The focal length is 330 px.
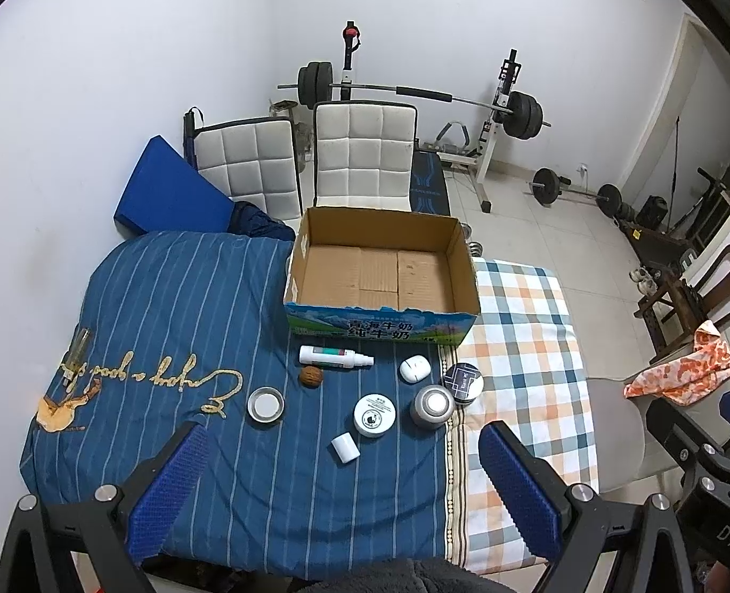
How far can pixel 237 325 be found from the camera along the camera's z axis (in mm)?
615

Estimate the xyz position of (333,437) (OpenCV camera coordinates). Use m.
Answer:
(-0.051, 0.234, 0.505)

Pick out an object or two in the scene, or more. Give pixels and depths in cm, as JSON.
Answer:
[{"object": "bottle", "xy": [333, 358], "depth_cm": 56.9}, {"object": "worktop", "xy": [213, 306], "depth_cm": 63.0}, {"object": "box", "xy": [381, 277], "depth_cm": 71.0}]

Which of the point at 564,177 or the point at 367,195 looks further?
the point at 564,177

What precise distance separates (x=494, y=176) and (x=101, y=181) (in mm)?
2585

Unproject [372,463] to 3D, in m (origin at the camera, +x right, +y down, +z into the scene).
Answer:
(0.015, 0.271, 0.484)

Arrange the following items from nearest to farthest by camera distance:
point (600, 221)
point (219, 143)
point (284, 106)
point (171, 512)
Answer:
point (171, 512)
point (219, 143)
point (284, 106)
point (600, 221)

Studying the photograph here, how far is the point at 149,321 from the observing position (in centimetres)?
58.2

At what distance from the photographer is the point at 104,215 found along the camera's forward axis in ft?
2.025

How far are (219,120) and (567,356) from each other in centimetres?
150.8

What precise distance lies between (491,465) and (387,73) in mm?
2291

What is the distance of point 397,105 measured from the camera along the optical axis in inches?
43.43

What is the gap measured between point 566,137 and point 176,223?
8.919 ft

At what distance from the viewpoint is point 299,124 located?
1991mm

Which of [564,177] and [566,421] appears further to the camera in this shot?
[564,177]

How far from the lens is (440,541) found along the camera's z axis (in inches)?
15.92

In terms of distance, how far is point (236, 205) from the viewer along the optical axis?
1.130 metres

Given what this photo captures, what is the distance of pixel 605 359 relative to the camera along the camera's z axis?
58.01 inches
